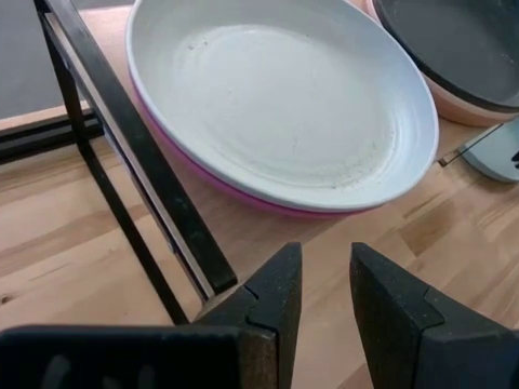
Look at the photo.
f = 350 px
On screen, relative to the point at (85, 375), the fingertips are higher.
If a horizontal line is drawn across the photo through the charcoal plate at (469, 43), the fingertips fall below it.
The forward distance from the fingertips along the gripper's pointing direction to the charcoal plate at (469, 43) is 29 cm.
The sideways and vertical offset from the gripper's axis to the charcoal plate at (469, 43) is 16 cm right and 8 cm up.
